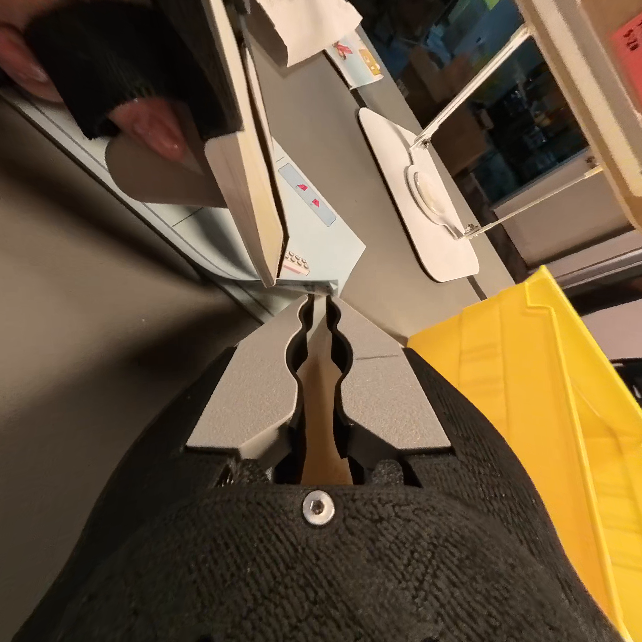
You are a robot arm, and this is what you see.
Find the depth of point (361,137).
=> Approximately 29.8 centimetres
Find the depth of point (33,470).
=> Approximately 8.6 centimetres
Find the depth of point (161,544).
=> Approximately 4.6 centimetres
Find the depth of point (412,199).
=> Approximately 31.9 centimetres
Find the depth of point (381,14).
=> Approximately 284.6 centimetres
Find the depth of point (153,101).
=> Approximately 8.8 centimetres
